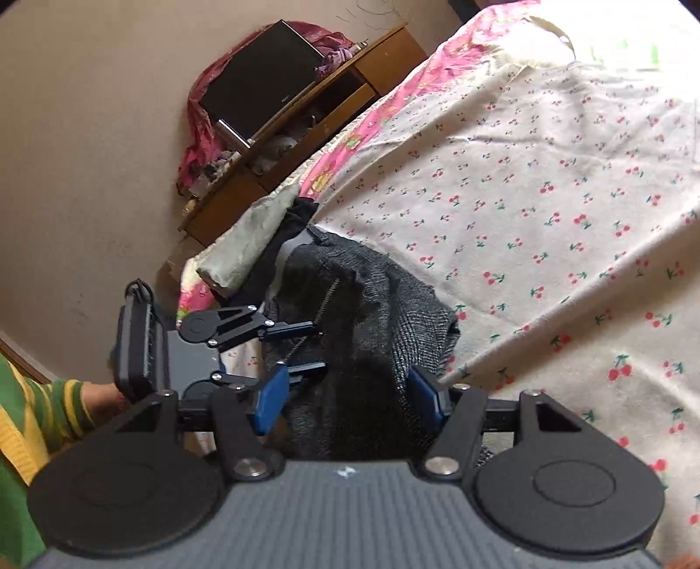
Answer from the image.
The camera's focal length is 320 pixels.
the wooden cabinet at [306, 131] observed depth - 4.2 feet
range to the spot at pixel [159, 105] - 4.2 feet
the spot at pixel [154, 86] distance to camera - 4.1 feet
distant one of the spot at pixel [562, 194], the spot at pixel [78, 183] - The spot at pixel [78, 183]
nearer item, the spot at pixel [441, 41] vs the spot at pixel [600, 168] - The spot at pixel [600, 168]
